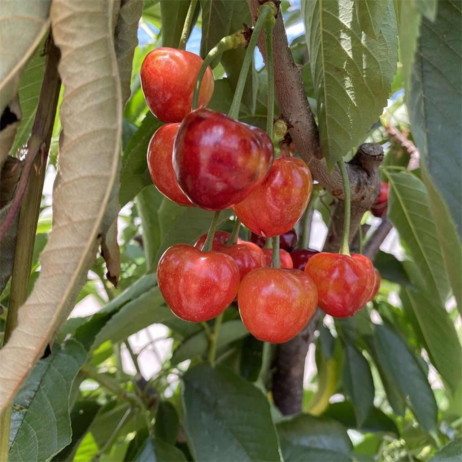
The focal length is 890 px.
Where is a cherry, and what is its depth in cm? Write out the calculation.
Position in the image: (219, 158)
Edges: (175, 141), (265, 176)
Apparent size = √((265 − 175)² + (176 − 141)²) = 97 px
True size ≈ 2.3 cm
Depth = focal length × true size ÷ apparent size = 890 × 2.3 ÷ 97 = 21.1 cm
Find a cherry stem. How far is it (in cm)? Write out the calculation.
Position in the image: (270, 72)
Edges: (269, 15), (270, 137)
Apparent size = √((270 − 269)² + (137 − 15)²) = 122 px
True size ≈ 3.1 cm
Depth = focal length × true size ÷ apparent size = 890 × 3.1 ÷ 122 = 22.6 cm
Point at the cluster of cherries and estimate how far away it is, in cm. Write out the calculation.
Position in the image: (253, 197)
Edges: (147, 57), (302, 327)
Apparent size = √((302 − 147)² + (327 − 57)²) = 311 px
True size ≈ 8.3 cm
Depth = focal length × true size ÷ apparent size = 890 × 8.3 ÷ 311 = 23.8 cm
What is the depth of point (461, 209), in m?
0.190
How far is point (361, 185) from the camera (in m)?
0.273
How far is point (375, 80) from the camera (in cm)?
24.1
